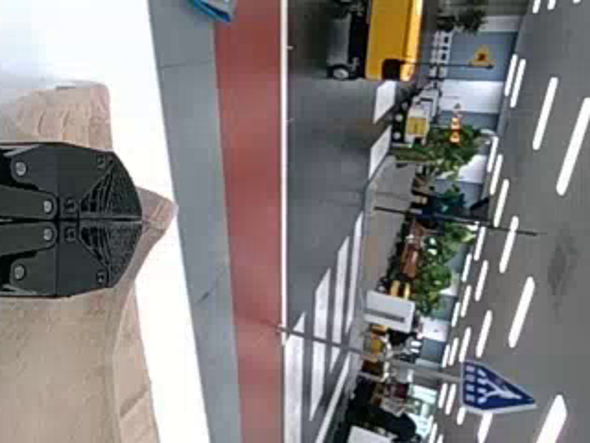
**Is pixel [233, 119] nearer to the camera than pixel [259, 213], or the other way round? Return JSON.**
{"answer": "pixel [233, 119]"}

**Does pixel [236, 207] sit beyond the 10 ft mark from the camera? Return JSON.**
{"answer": false}

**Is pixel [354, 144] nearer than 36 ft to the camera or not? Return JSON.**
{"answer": true}

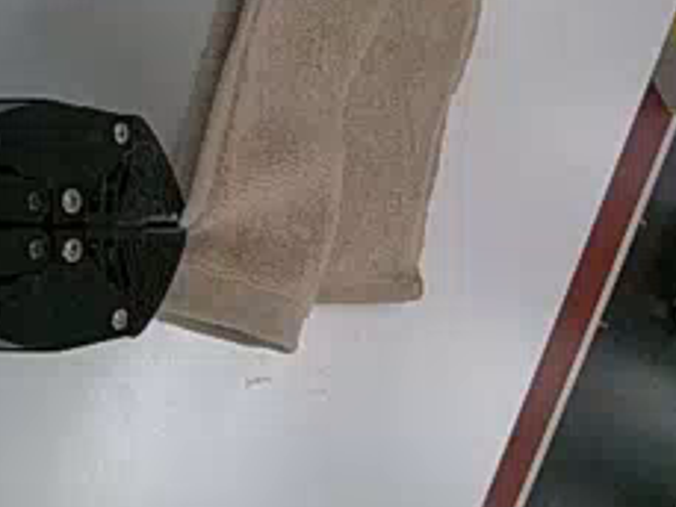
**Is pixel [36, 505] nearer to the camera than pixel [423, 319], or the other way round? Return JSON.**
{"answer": "pixel [36, 505]"}

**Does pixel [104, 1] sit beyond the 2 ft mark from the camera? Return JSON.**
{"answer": false}

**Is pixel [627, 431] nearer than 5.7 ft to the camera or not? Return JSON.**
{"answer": false}

